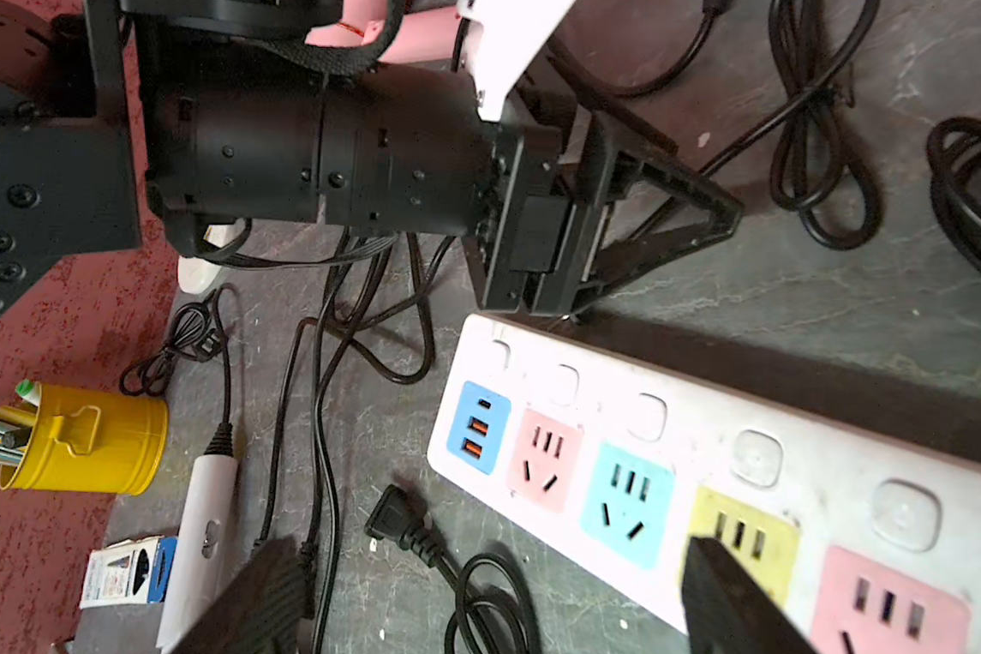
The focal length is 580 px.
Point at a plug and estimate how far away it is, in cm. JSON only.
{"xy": [395, 525], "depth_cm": 32.0}
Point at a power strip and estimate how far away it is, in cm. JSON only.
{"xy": [926, 561], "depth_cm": 15.7}
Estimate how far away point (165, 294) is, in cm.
75.5
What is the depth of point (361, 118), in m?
0.18
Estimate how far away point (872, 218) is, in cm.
21.6
